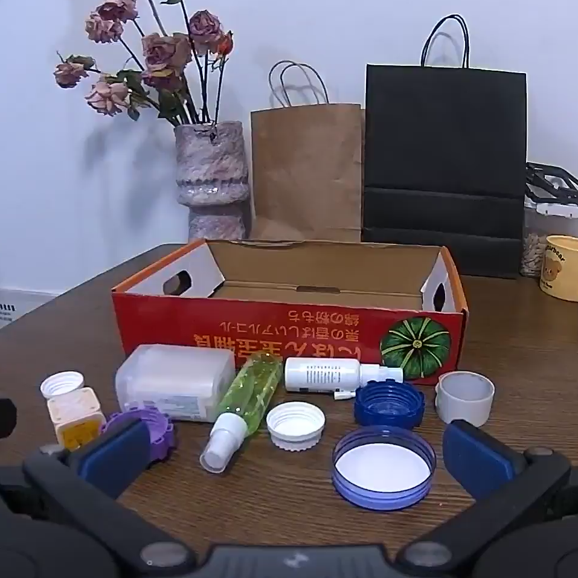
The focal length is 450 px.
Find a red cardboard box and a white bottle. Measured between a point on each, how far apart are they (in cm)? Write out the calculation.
Red cardboard box: pixel (296, 327), depth ~ 38.3 cm
White bottle: pixel (332, 373), depth ~ 36.3 cm
Difference across the image ~ 4.7 cm
Depth difference = 38.3 - 36.3 = 2.0 cm
Straight-line distance = sqrt(difference across the image**2 + depth difference**2) = sqrt(4.7**2 + 2.0**2) = 5.1 cm
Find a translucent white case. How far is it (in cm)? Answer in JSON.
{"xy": [175, 378], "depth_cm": 33.0}
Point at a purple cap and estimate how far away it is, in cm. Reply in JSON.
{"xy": [160, 424], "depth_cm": 30.7}
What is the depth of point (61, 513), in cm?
6.4
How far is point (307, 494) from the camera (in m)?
0.267
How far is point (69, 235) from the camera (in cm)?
103.2
